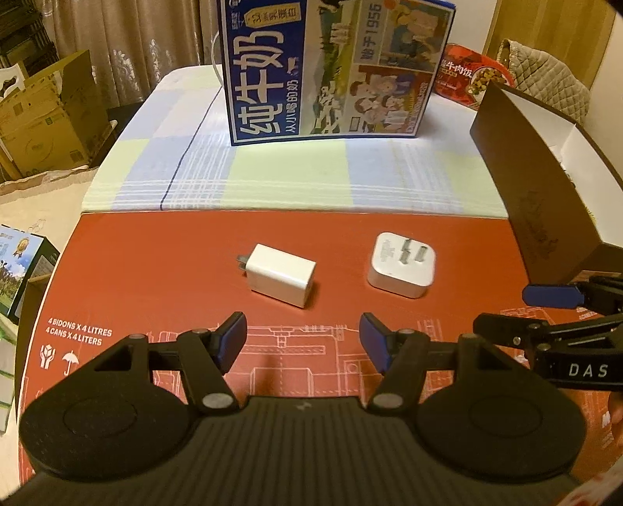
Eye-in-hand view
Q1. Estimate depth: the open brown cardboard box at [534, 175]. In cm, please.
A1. 26.7 centimetres

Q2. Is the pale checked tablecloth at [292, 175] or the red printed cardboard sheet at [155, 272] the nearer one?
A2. the red printed cardboard sheet

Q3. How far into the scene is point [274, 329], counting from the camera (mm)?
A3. 234 millimetres

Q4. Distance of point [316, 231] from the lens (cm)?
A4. 29.6 centimetres

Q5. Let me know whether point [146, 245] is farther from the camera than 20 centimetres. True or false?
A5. true

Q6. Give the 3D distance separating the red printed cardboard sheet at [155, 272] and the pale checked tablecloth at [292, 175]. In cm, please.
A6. 19.1 centimetres

